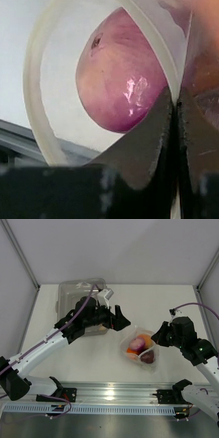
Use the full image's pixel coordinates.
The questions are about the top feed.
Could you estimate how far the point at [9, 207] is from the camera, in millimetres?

roughly 32 millimetres

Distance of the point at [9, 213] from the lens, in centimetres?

roughly 3.2 centimetres

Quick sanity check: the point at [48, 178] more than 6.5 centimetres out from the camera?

no

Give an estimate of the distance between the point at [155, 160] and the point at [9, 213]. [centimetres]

roughly 6.0 centimetres

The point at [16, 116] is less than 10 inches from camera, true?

no

